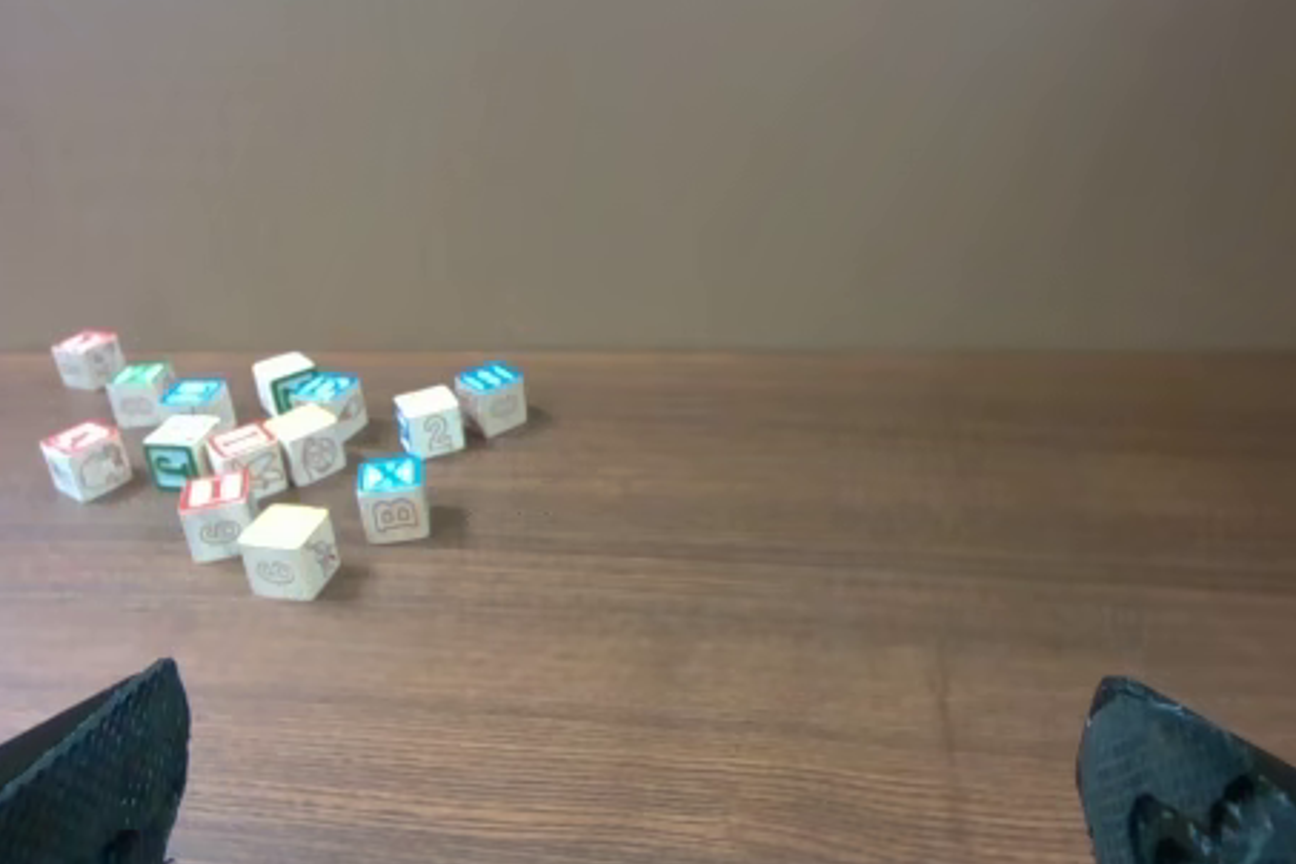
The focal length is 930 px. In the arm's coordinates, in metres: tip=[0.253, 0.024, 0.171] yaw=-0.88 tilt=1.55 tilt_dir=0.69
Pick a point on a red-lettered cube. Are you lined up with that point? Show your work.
Red-lettered cube: pixel (216, 499)
Where the gripper would land if lowered vertically: below the picture
Gap right in the picture ~ -0.206 m
Gap up in the picture ~ 0.296 m
Picture right, in the arm's axes = (cos(yaw), sin(yaw)) = (cos(-0.88), sin(-0.88)) = (0.637, -0.771)
Picture up, in the arm's axes = (-sin(yaw), cos(yaw)) = (0.771, 0.637)
Move = gap right * picture right + gap up * picture up = -0.206 * (0.637, -0.771) + 0.296 * (0.771, 0.637) = (0.097, 0.347) m
Target = tip + move = (0.253, 0.024) + (0.097, 0.347) = (0.350, 0.371) m
Length of the move = sqrt(0.097**2 + 0.347**2) = 0.360 m
Lined up (within 0.02 m)? 0.360 >= 0.02, so no
